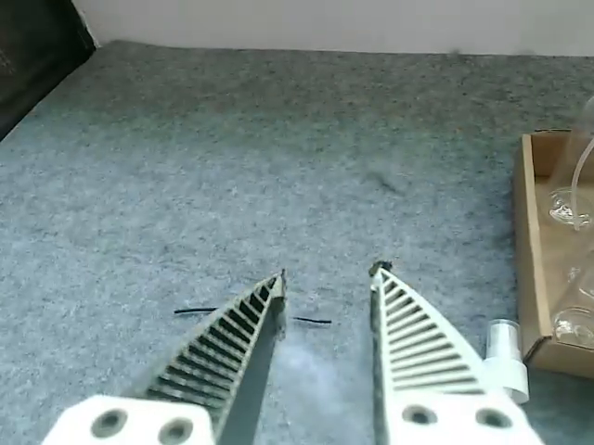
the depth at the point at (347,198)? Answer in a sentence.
The point at (347,198) is at a depth of 0.336 m.
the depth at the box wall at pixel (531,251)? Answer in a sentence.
The box wall at pixel (531,251) is at a depth of 0.239 m.
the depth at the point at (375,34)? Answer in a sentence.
The point at (375,34) is at a depth of 0.443 m.
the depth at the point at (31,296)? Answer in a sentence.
The point at (31,296) is at a depth of 0.328 m.
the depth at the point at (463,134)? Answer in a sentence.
The point at (463,134) is at a depth of 0.358 m.
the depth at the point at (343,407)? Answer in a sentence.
The point at (343,407) is at a depth of 0.242 m.
